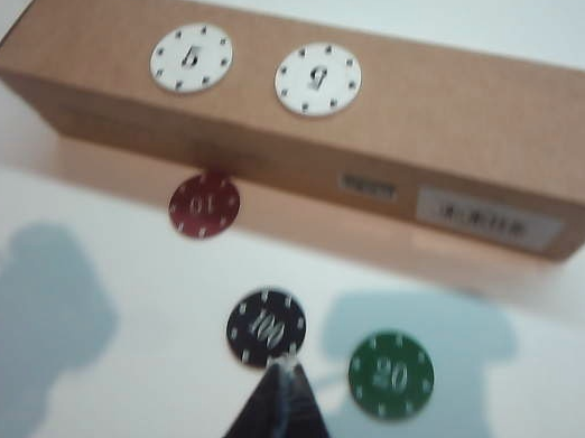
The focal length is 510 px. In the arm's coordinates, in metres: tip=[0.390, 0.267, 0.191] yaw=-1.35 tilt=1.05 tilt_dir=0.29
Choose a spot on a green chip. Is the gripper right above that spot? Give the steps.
Green chip: at (390, 373)
Spot straight below the gripper: (352, 411)
Gap right in the image ~ 0.018 m
Gap up in the image ~ 0.015 m
Image right, in the arm's axes = (cos(yaw), sin(yaw)) = (cos(-1.35), sin(-1.35)) = (0.219, -0.976)
Image up, in the arm's axes = (-sin(yaw), cos(yaw)) = (0.976, 0.219)
Move = gap right * image right + gap up * image up = 0.018 * (0.219, -0.976) + 0.015 * (0.976, 0.219) = (0.019, -0.014) m
Target = tip + move = (0.390, 0.267) + (0.019, -0.014) = (0.409, 0.253) m
Length of the move = sqrt(0.019**2 + (-0.014)**2) = 0.024 m
Lined up (within 0.02 m)? 0.024 >= 0.02, so no
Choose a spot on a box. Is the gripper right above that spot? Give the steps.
Box: at (495, 149)
Spot straight below the gripper: (352, 411)
Gap right in the image ~ 0.063 m
Gap up in the image ~ 0.092 m
Image right, in the arm's axes = (cos(yaw), sin(yaw)) = (cos(-1.35), sin(-1.35)) = (0.219, -0.976)
Image up, in the arm's axes = (-sin(yaw), cos(yaw)) = (0.976, 0.219)
Move = gap right * image right + gap up * image up = 0.063 * (0.219, -0.976) + 0.092 * (0.976, 0.219) = (0.104, -0.041) m
Target = tip + move = (0.390, 0.267) + (0.104, -0.041) = (0.494, 0.226) m
Length of the move = sqrt(0.104**2 + (-0.041)**2) = 0.112 m
Lined up (within 0.02 m)? 0.112 >= 0.02, so no
